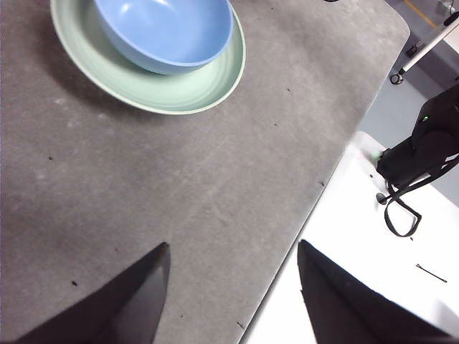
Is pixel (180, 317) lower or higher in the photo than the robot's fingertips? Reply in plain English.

Pixel (180, 317) is lower in the photo.

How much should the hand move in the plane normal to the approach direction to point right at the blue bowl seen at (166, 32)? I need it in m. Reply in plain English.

The in-plane displacement from the gripper axis to the blue bowl seen at (166, 32) amounts to 0.090 metres left and 0.093 metres up.

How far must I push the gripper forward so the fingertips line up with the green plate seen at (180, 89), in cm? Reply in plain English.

Projected onto the approach axis, the distance from the fingertips to the green plate seen at (180, 89) comes to 32.1 centimetres.

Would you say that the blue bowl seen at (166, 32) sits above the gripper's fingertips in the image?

Yes.

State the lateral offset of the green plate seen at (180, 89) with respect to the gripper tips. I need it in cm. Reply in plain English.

Measured left/right from the fingertips, the green plate seen at (180, 89) sits 7.1 centimetres left.

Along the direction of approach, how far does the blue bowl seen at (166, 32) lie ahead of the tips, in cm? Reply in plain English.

The remaining forward travel before the fingers are even with the blue bowl seen at (166, 32) is 35.6 centimetres.

